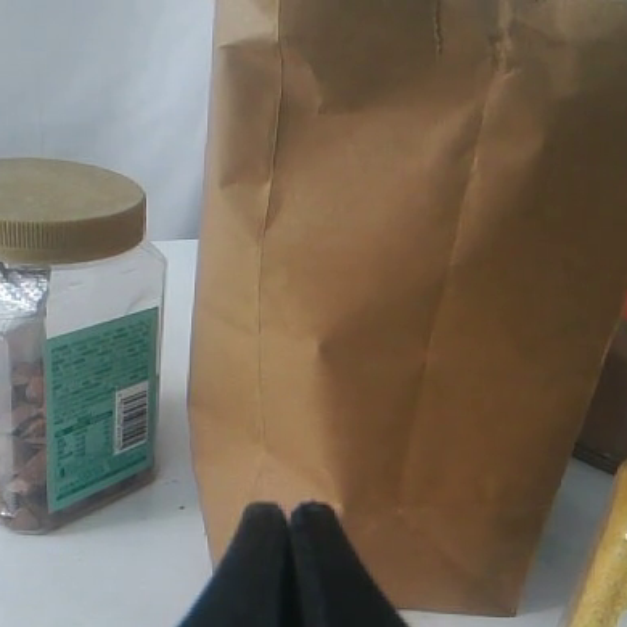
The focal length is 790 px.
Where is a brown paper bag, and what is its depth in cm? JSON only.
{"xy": [436, 172], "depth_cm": 27.0}
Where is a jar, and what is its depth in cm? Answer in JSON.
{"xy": [40, 277], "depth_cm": 33.6}
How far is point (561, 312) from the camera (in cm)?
29.9
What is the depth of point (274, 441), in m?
0.339
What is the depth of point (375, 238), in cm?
28.2
